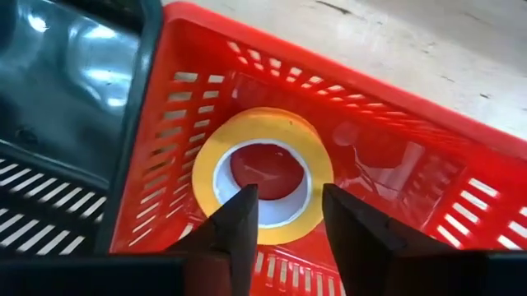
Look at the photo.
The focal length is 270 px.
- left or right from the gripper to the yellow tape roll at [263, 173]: Left.
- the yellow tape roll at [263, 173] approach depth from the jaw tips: 2.8cm.
